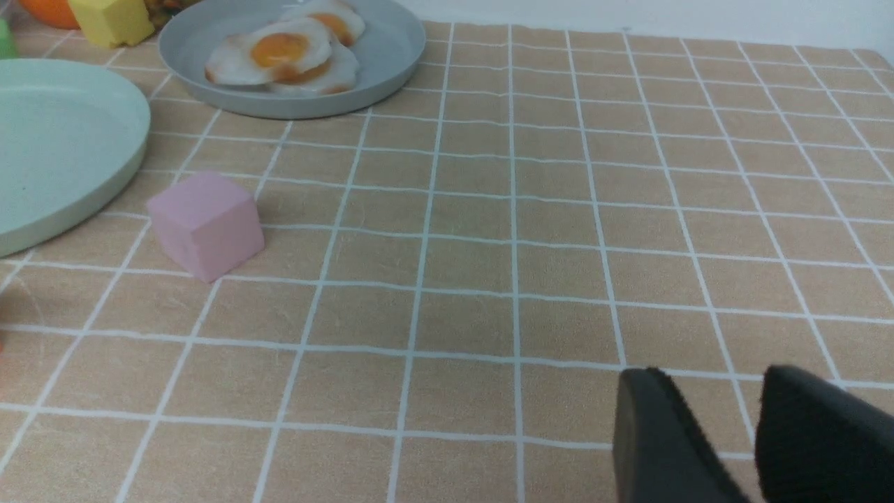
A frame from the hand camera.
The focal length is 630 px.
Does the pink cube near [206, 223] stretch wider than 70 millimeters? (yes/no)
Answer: no
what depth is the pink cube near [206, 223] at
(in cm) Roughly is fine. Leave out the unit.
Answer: 29
